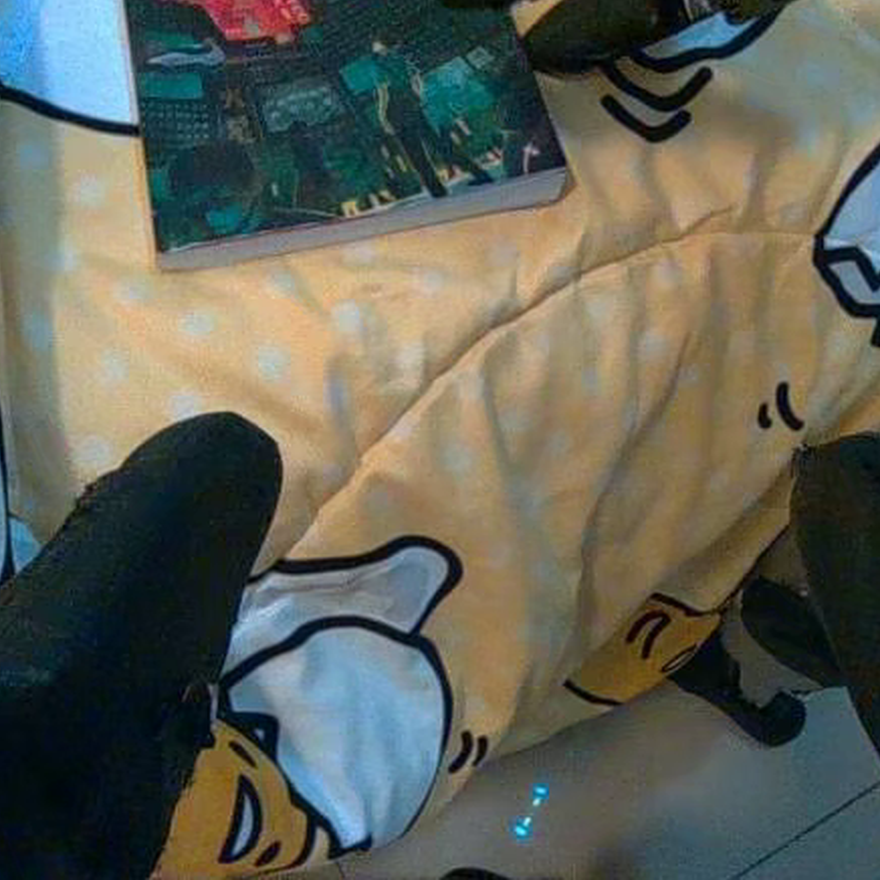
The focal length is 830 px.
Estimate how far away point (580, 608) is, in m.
0.385
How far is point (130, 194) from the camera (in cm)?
28.3
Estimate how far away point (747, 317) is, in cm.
32.6
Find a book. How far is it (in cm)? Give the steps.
Location: (323, 107)
Opposite edges: (136, 92), (518, 44)
Apparent size = √((518 − 136)² + (92 − 44)²) = 385 px
Physical size ≈ 14.1 cm
Depth = focal length × physical size / apparent size = 830 × 14.1 / 385 = 30.4 cm
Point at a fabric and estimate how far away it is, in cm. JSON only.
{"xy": [818, 235], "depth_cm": 32.7}
